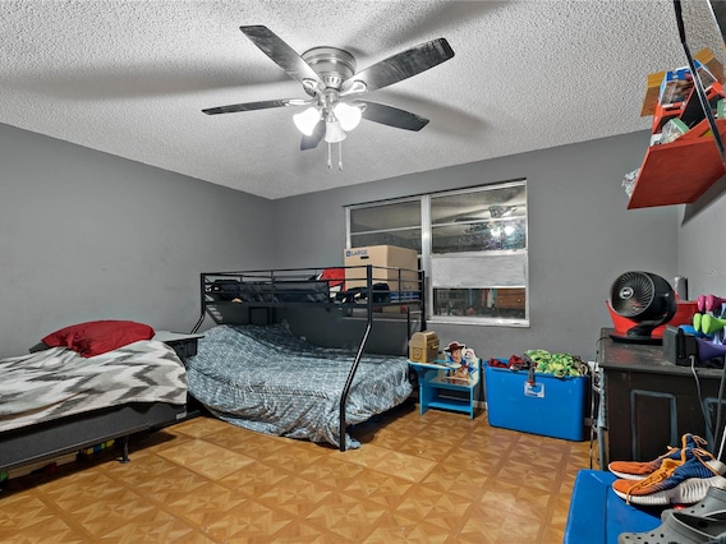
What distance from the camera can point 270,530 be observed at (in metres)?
1.63

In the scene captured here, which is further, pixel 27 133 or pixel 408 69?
pixel 27 133

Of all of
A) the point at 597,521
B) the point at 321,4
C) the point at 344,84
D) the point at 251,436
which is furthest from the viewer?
the point at 251,436

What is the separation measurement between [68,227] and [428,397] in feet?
10.3

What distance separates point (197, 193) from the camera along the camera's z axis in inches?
148

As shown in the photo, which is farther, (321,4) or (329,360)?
(329,360)

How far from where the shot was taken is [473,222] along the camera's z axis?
3.57 meters

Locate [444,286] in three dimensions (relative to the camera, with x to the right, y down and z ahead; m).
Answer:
(0.75, 0.14, 3.68)

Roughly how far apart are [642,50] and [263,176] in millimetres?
2920

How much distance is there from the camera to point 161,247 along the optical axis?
3.43 meters

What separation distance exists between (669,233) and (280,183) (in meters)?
3.24

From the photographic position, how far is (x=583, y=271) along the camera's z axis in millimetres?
3058

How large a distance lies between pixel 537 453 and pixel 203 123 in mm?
2995

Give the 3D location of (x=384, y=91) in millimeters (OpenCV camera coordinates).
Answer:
(116, -1024, 2209)

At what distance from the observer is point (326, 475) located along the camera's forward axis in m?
2.11

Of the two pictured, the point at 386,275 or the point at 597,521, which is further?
the point at 386,275

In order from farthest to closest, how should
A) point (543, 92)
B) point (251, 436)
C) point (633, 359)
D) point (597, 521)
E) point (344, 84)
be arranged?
1. point (251, 436)
2. point (543, 92)
3. point (344, 84)
4. point (633, 359)
5. point (597, 521)

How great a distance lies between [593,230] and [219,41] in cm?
282

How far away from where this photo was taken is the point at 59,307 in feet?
9.02

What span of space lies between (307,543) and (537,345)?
7.76 ft

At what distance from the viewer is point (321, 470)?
217cm

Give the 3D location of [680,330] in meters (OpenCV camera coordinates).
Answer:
(0.94, 0.17, 1.20)

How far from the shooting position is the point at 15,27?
5.16ft
